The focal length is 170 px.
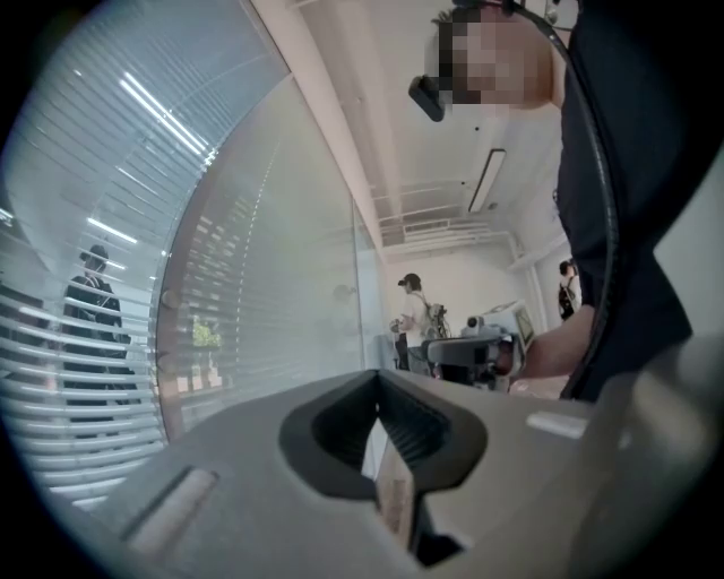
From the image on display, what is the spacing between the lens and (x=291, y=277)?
1.698 feet

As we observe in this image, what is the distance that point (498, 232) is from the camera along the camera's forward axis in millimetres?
2735

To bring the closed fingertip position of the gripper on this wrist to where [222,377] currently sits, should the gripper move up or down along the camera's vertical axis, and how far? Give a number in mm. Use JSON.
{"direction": "down", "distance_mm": 116}

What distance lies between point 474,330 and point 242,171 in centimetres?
61.7

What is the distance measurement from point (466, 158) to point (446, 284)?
2.210 m

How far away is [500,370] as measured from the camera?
18.4 centimetres

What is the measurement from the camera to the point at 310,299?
24.02 inches

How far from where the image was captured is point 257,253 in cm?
38.7

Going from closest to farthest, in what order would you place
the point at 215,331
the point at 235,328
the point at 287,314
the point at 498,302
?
the point at 215,331 → the point at 235,328 → the point at 287,314 → the point at 498,302

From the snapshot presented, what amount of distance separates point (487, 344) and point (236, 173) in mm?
591

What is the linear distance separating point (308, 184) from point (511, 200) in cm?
364.3

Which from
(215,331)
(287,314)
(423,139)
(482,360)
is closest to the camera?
(482,360)

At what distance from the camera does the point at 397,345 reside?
107.76 inches

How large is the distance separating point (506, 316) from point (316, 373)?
1.927 feet

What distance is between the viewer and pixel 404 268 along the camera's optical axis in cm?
350.7

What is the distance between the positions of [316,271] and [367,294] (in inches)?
32.91

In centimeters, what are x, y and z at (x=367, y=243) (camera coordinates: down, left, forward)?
(-46.4, -1.2, 180.2)

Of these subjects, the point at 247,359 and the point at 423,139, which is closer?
the point at 247,359

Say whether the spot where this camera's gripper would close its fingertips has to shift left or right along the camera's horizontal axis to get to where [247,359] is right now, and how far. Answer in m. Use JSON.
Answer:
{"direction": "left", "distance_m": 0.265}

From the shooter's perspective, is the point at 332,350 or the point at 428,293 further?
the point at 428,293

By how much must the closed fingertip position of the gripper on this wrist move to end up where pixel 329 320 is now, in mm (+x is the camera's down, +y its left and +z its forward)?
(96, 167, 622)

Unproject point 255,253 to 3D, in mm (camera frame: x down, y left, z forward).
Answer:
(-82, 277, 380)

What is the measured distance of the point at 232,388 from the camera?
0.253 meters

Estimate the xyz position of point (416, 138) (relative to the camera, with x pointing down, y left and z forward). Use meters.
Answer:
(-1.877, -0.642, 1.706)

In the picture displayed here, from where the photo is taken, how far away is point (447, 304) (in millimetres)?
3038

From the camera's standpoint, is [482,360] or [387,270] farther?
[387,270]

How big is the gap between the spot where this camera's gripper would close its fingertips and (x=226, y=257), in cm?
37.2
